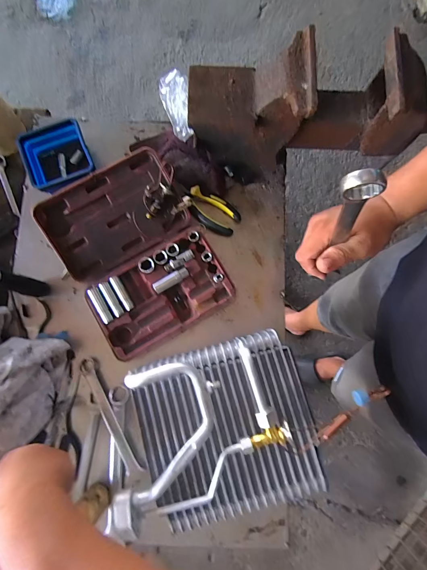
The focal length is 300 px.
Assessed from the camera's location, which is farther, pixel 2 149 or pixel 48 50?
pixel 48 50

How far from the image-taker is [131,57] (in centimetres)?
138.1

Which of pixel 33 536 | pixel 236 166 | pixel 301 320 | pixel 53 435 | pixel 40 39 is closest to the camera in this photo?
pixel 33 536

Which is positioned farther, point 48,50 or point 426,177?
point 48,50

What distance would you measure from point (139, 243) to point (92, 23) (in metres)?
1.51

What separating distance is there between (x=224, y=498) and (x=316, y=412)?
939mm

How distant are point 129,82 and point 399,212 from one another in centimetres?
146.8

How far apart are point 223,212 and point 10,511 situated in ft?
1.63

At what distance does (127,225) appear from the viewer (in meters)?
0.53

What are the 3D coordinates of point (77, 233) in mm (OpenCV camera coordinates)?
(-238, -90, 516)

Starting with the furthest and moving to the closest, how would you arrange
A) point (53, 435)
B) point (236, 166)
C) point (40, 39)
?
point (40, 39) → point (236, 166) → point (53, 435)

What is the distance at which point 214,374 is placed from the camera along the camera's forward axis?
0.44 m

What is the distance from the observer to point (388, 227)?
359 mm

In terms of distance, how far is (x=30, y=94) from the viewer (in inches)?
51.08

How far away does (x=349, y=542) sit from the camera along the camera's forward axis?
114.0 cm

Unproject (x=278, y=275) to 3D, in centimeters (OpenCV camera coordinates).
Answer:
(12.0, -1.8, 55.0)

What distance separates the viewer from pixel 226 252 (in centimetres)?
56.2

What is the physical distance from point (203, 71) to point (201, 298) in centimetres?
35.7

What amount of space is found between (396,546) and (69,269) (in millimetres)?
1477

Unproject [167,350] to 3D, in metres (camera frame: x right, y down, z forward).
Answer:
(-0.083, 0.117, 0.532)

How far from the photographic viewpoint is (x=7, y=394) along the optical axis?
0.42 meters

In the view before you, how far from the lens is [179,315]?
53.2 cm

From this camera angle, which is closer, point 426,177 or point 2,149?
point 426,177
